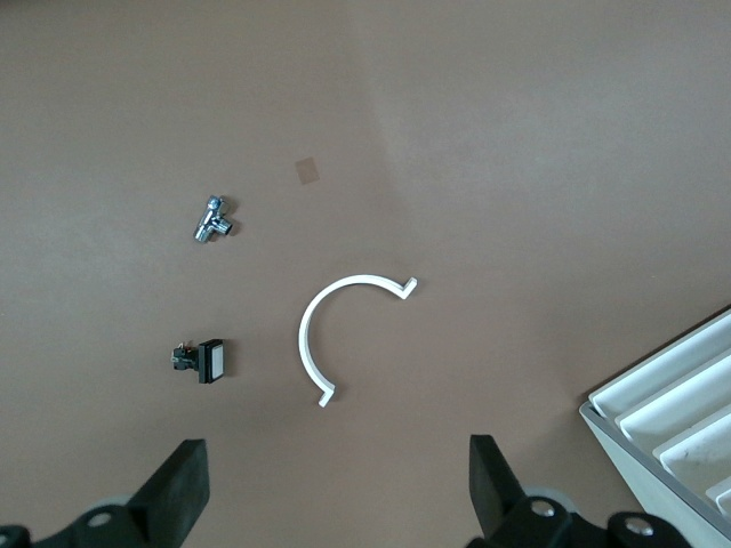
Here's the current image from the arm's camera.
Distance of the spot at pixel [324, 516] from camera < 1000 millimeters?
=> yep
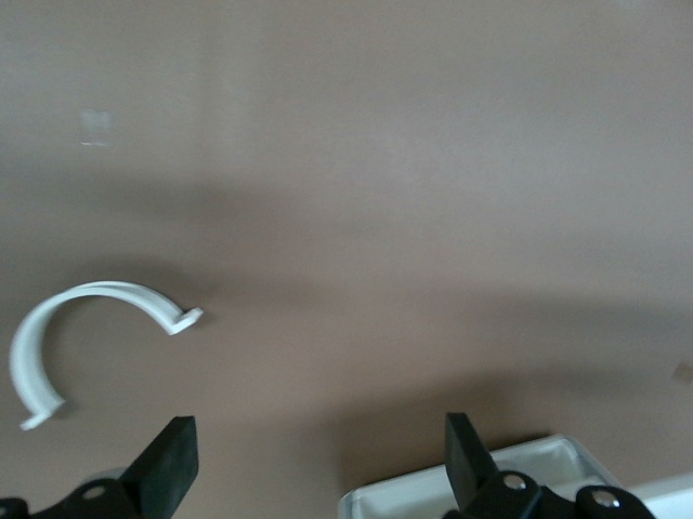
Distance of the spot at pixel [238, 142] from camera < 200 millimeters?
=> nope
